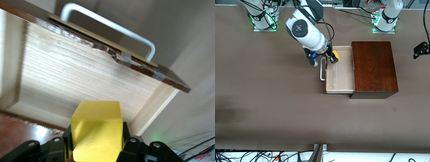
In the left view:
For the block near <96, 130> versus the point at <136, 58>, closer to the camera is the block near <96, 130>.
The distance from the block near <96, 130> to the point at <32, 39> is 9.4 inches.
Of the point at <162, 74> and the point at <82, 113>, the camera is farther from the point at <162, 74>.
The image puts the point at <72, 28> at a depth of 8.0 inches.
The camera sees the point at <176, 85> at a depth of 8.8 inches.
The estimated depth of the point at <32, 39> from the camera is 10.3 inches.
